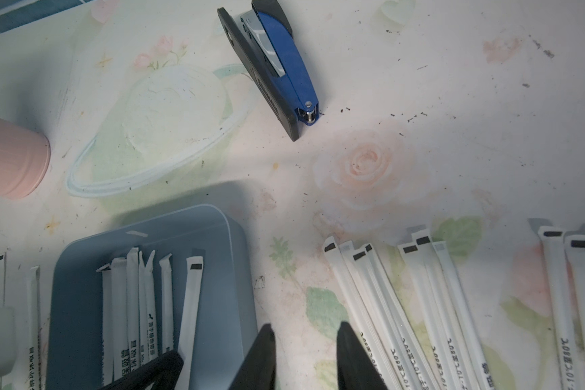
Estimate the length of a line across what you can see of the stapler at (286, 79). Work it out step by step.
Actual size ≈ 14.1 cm
Opposite edges: (248, 11), (311, 124)
Size in the image = √((311 − 248)² + (124 − 11)²) = 129 px
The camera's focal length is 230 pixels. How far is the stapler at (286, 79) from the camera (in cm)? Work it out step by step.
Distance from the camera = focal length × actual size / size in the image = 230 × 14.1 / 129 = 25.1 cm
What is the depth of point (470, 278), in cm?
17.8
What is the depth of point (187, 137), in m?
0.268
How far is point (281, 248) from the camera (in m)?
0.215
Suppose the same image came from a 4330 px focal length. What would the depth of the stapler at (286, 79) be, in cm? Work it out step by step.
Distance from the camera = focal length × actual size / size in the image = 4330 × 14.1 / 129 = 473.3 cm
